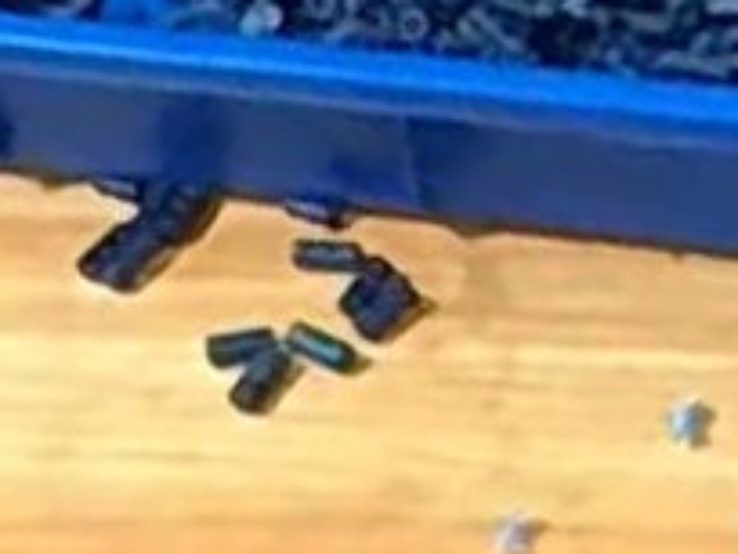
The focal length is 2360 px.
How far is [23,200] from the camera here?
0.660 m

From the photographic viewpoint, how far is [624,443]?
56.8 cm

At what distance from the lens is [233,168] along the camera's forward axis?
653 millimetres

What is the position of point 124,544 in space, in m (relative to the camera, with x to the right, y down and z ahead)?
(-0.057, 0.062, 0.560)

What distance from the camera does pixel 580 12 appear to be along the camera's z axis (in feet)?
2.059

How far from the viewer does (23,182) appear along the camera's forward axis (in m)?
0.667

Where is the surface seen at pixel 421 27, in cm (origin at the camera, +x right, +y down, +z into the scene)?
(1.4, -6.7, 62.7)

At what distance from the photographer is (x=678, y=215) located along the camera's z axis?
61.7cm

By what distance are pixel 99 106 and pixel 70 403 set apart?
9.3 centimetres

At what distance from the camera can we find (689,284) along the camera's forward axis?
1.974ft

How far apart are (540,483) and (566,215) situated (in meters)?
0.093

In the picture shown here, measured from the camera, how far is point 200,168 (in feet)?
2.147

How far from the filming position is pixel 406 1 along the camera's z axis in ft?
2.091

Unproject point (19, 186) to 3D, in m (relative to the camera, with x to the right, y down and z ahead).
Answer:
(-0.098, -0.025, 0.666)
